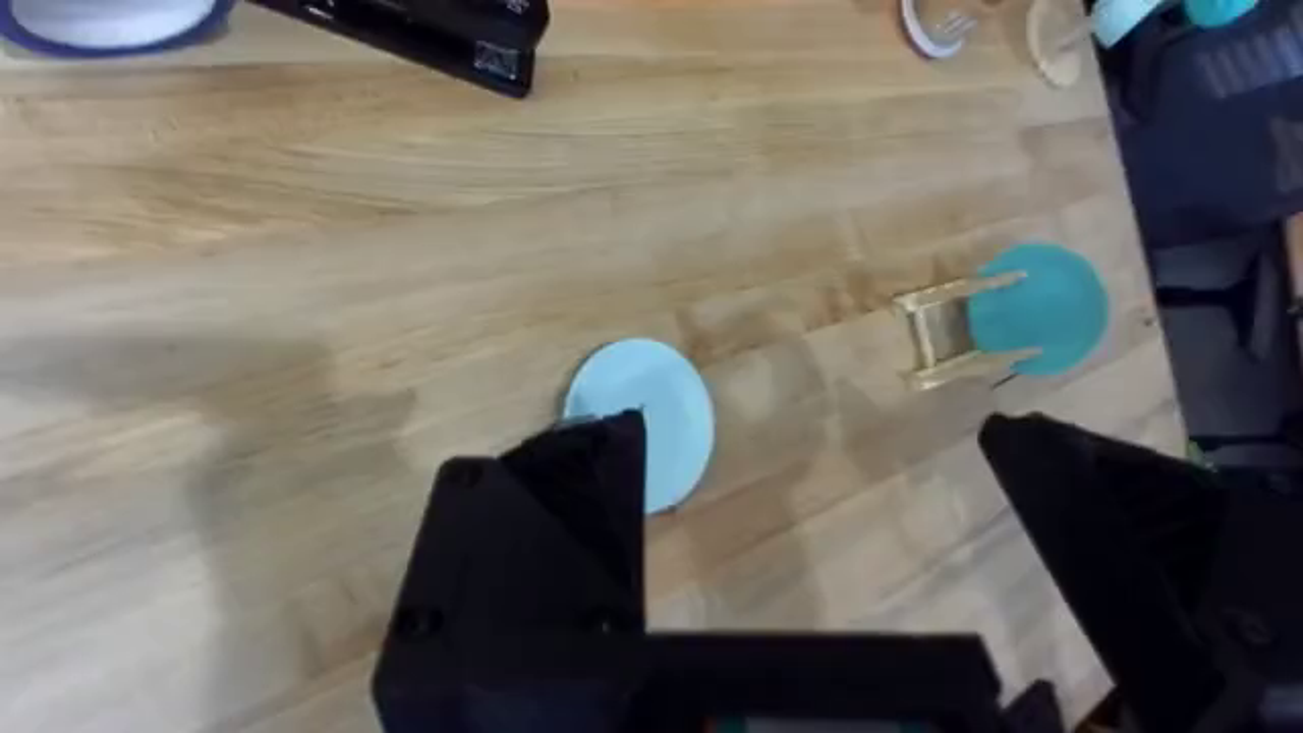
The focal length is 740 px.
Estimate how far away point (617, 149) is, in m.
0.512
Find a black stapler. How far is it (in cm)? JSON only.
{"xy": [469, 37], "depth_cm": 42.0}
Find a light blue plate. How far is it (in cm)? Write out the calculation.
Location: (636, 375)
Endpoints: (596, 353), (701, 475)
Size in the image = √((701 − 596)² + (475 − 353)²) = 161 px
True size ≈ 11.2 cm
Depth = focal length × true size ÷ size in the image = 740 × 11.2 ÷ 161 = 51.5 cm
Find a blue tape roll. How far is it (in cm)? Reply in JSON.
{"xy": [47, 37], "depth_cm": 32.7}
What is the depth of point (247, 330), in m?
0.379
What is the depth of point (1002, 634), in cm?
67.6
